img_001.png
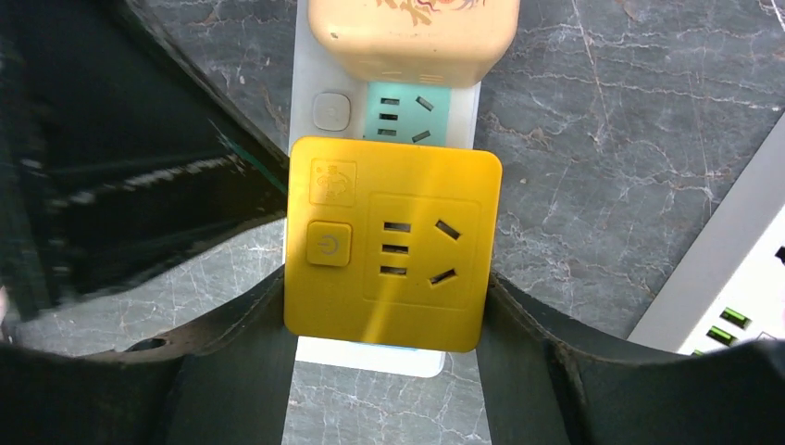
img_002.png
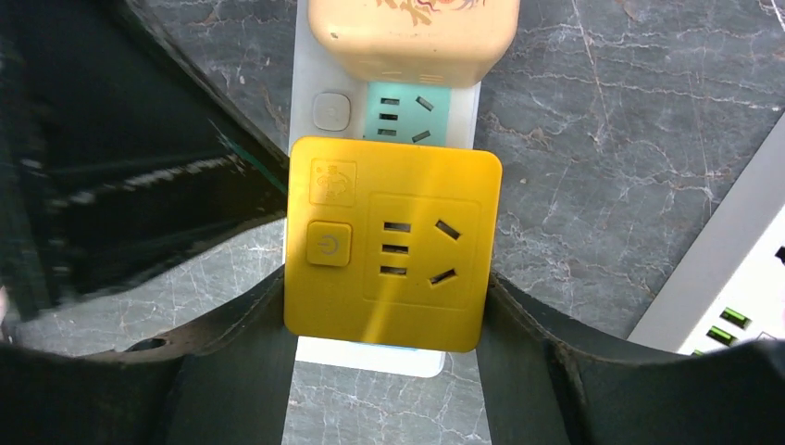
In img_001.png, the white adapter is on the right.
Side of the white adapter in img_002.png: right.
